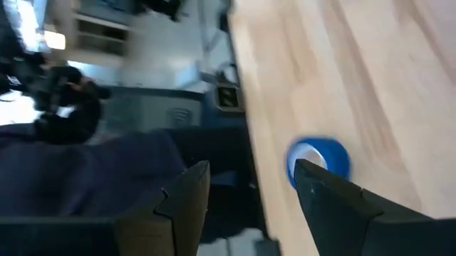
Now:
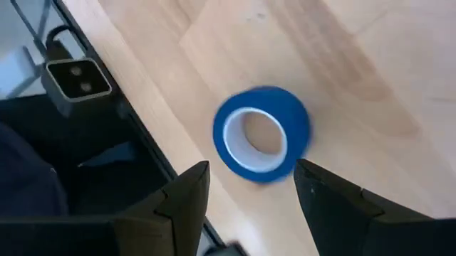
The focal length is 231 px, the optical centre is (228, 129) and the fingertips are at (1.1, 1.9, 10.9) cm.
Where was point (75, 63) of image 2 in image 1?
[229, 88]
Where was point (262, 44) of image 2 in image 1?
[336, 111]
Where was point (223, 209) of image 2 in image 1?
[280, 214]
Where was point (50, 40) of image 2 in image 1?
[221, 70]
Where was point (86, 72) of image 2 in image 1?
[232, 95]
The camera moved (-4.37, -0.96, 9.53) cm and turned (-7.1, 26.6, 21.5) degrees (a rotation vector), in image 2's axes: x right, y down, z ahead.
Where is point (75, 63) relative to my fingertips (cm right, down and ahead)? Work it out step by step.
Match in image 1: (229, 88)
Lens distortion: small, but the parallax is too slight for a reliable depth
Depth by eye ≈ 21.8 cm
Right of the camera ≈ -14.7 cm
Down from the camera ≈ -6.3 cm
Offset = (right, down, depth) − fingertips = (-14.7, -6.3, 21.8) − (1.1, 1.9, 10.9) = (-15.8, -8.2, 10.9) cm
Between the fingers? no
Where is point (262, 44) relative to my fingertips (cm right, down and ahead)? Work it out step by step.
Match in image 1: (336, 111)
Lens distortion: small
Without the rotation = (336, 111) rotated by (7.1, -26.6, -21.5) degrees = (207, 68)
Shift in x = 207 − 262 = -55 px
Pixels from centre = 207 − 228 = -21 px
Depth = (focal length × move right − pixels from centre × move ahead) ÷ shift = (231 × (-4.37) − (-21) × 9.53) ÷ (-55) = (-1009.47 − (-200.13)) ÷ (-55) = -809.34 ÷ (-55) = 14.7 cm
Right of the camera = (x − centre x) × depth ÷ focal length = (262 − 228) × 14.7 ÷ 231 = 2.2 cm
Down from the camera = (y − centre y) × depth ÷ focal length = (44 − 129) × 14.7 ÷ 231 = -5.4 cm
Offset = (right, down, depth) − fingertips = (2.2, -5.4, 14.7) − (1.1, 1.9, 10.9) = (1.1, -7.3, 3.8) cm
Between the fingers? no
